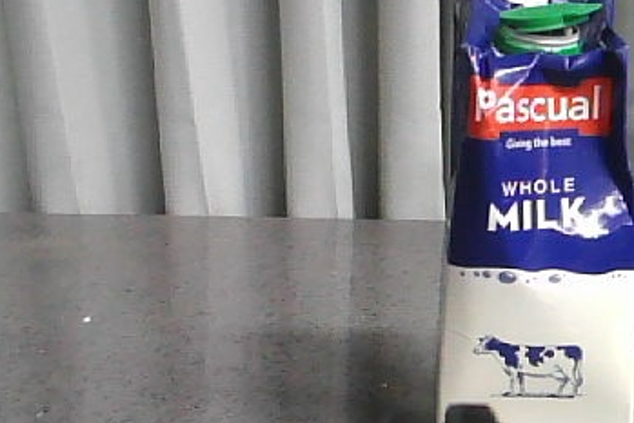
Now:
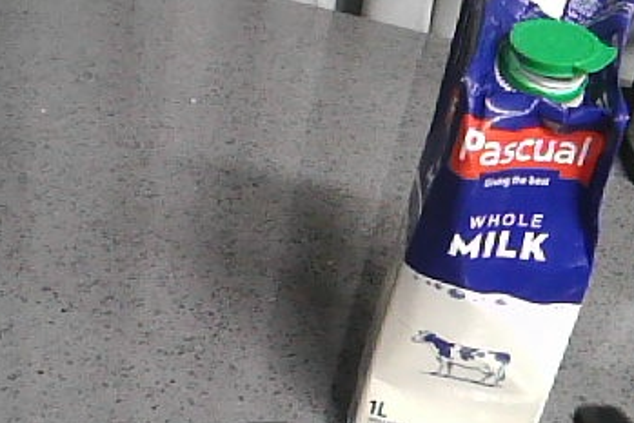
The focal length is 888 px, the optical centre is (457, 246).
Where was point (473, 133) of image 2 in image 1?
[483, 93]
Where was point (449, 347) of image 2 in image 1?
[515, 352]
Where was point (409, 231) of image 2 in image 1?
[448, 243]
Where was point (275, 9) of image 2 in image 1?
[299, 225]
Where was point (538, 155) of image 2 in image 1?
[553, 114]
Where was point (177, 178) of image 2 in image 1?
[221, 346]
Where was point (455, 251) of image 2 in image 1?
[494, 225]
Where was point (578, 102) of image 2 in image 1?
[577, 52]
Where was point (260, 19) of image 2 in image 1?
[286, 233]
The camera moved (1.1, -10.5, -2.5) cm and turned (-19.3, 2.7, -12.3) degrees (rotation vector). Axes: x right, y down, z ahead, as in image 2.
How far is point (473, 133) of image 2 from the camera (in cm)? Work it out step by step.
In image 1: (483, 93)
Lens distortion: small
Corrected for the turn = (483, 93) rotated by (19.3, -2.7, 12.3) degrees = (513, -239)
Shift in y = -239 − 133 = -372 px
Pixels from centre = -239 − 246 = -485 px
Depth = (focal length × move down − pixels from centre × move ahead) ÷ shift = (888 × (-10.5) − (-485) × (-2.5)) ÷ (-372) = (-9324 − 1212.5) ÷ (-372) = -10536.5 ÷ (-372) = 28.3 cm
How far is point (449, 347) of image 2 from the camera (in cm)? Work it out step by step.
In image 1: (515, 352)
Lens distortion: small
Corrected for the turn = (515, 352) rotated by (19.3, -2.7, 12.3) degrees = (482, 57)
Shift in y = 57 − 347 = -290 px
Pixels from centre = 57 − 246 = -189 px
Depth = (focal length × move down − pixels from centre × move ahead) ÷ shift = (888 × (-10.5) − (-189) × (-2.5)) ÷ (-290) = (-9324 − 472.5) ÷ (-290) = -9796.5 ÷ (-290) = 33.8 cm
